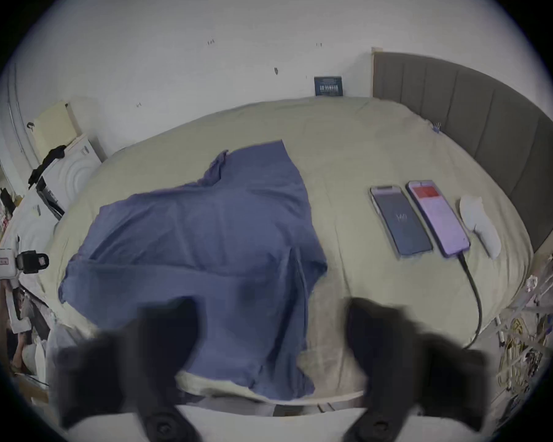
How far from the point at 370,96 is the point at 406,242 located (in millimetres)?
1152

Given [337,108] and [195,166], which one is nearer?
[195,166]

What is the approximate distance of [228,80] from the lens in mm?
797

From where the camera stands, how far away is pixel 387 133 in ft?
1.341

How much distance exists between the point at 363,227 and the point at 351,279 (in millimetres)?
89

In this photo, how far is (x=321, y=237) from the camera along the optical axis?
255mm

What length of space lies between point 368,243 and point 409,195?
15.3cm

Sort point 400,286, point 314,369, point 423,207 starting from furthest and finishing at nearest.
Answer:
point 423,207 → point 400,286 → point 314,369

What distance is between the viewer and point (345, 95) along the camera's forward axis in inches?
34.60

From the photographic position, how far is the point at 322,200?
0.298 metres

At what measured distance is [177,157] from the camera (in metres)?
0.511

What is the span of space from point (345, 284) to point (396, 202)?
0.185 m

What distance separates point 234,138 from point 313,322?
1.783 ft

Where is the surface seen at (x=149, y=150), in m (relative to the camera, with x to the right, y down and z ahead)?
(-0.621, -0.343, 0.660)

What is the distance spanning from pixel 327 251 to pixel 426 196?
9.69 inches

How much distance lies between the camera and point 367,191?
29.8 centimetres

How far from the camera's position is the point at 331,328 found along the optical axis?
0.173m

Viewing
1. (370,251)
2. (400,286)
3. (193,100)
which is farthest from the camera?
(193,100)

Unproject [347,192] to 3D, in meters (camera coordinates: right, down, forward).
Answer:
(0.130, -0.052, 0.302)

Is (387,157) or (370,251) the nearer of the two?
(370,251)

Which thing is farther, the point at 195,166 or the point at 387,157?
the point at 195,166

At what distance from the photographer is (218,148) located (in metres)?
0.485

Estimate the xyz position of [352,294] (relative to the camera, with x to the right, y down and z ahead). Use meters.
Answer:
(0.096, 0.094, 0.195)
